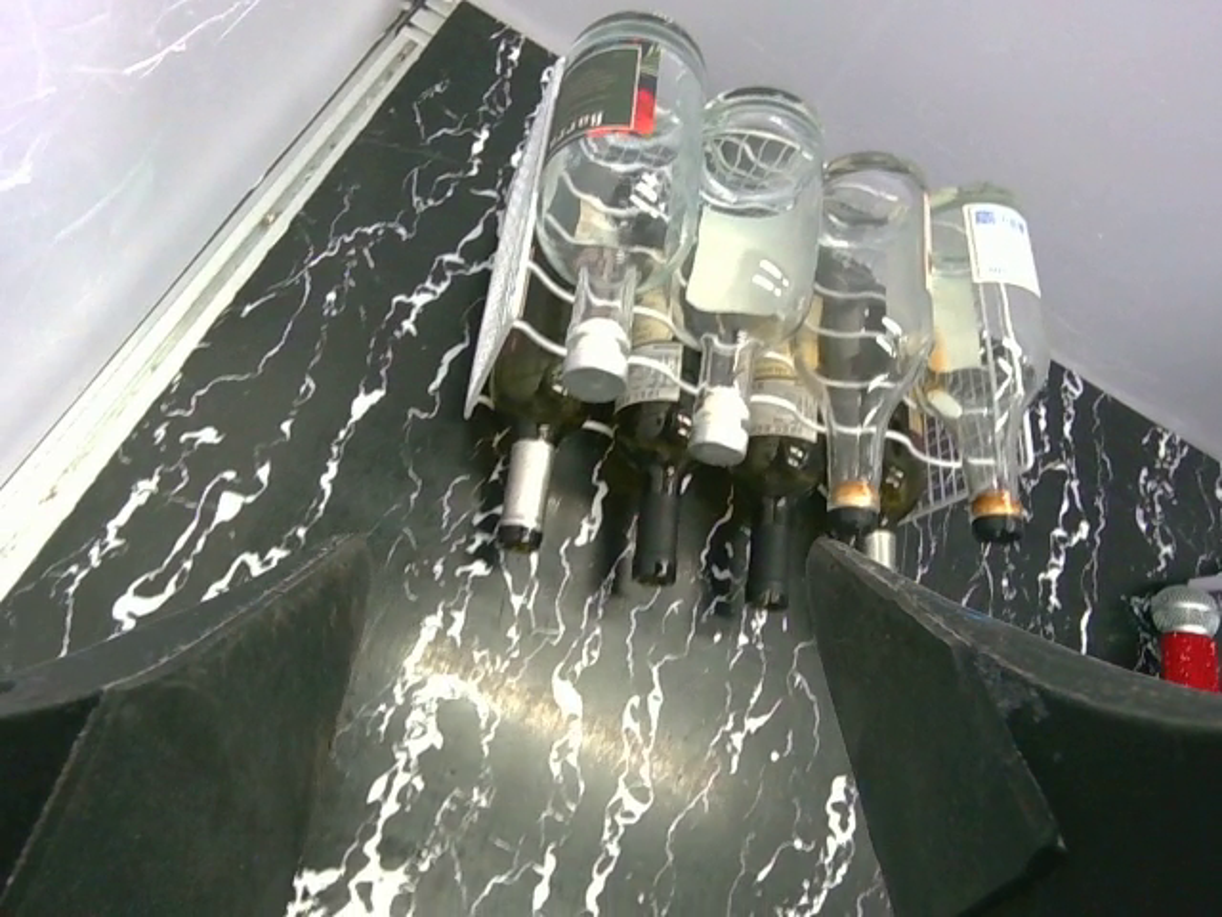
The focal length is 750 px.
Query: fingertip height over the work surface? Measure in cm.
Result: ~35.0 centimetres
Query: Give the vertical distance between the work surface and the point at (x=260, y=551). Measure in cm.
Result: ~0.0 centimetres
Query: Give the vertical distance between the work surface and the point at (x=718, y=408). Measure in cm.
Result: ~15.2 centimetres
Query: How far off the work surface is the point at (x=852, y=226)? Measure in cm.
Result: ~14.5 centimetres
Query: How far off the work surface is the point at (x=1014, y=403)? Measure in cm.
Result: ~15.8 centimetres
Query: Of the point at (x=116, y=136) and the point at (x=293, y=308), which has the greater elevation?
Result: the point at (x=116, y=136)
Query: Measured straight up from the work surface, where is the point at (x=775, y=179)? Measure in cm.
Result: ~14.8 centimetres
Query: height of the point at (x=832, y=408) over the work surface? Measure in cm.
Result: ~10.4 centimetres
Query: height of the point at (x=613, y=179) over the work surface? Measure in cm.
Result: ~20.0 centimetres
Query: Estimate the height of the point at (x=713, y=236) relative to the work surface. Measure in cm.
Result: ~11.8 centimetres
